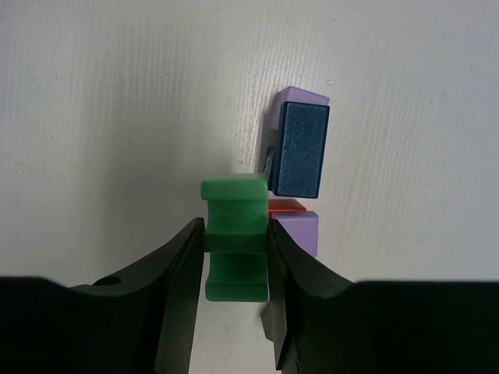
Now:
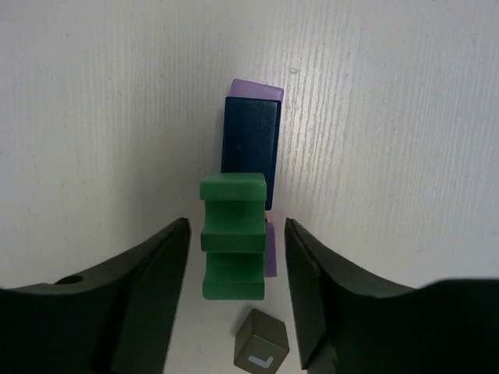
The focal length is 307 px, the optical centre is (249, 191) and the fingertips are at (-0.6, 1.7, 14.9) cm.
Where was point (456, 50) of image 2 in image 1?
[458, 77]
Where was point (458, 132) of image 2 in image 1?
[455, 143]
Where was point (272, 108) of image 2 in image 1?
[323, 112]
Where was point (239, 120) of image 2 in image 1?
[295, 121]
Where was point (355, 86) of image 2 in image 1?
[378, 99]
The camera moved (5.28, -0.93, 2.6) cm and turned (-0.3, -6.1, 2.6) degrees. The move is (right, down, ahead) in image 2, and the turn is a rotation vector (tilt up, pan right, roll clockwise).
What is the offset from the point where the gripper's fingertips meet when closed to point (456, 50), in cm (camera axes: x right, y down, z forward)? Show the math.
Same point in image 1: (458, 77)
Lens distortion: small
Without the rotation = (458, 77) rotated by (0.3, 6.1, -2.6) degrees = (504, 55)
Shift in x = 504 - 456 = 48 px
Pixels from centre = 504 - 249 = 255 px
Depth = (focal length * move right - pixels from centre * move ahead) / shift = (307 * 5.28 - 255 * 2.6) / 48 = (1620.96 - 663) / 48 = 957.96 / 48 = 20.0 cm
Right of the camera ≈ 13.7 cm
Down from the camera ≈ -9.3 cm
From the fingertips = (right, down, depth) - fingertips = (13.7, -9.3, 20.0) - (-0.6, 1.7, 14.9) = (14.3, -11.0, 5.1) cm
Between the fingers? no
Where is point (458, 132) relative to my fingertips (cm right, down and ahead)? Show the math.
Same point in image 1: (455, 143)
Lens distortion: small
Without the rotation = (455, 143) rotated by (0.3, 6.1, -2.6) degrees = (504, 126)
Shift in x = 504 - 458 = 46 px
Pixels from centre = 504 - 249 = 255 px
Depth = (focal length * move right - pixels from centre * move ahead) / shift = (307 * 5.28 - 255 * 2.6) / 46 = (1620.96 - 663) / 46 = 957.96 / 46 = 20.8 cm
Right of the camera ≈ 14.3 cm
Down from the camera ≈ -4.1 cm
From the fingertips = (right, down, depth) - fingertips = (14.3, -4.1, 20.8) - (-0.6, 1.7, 14.9) = (14.9, -5.8, 5.9) cm
Between the fingers? no
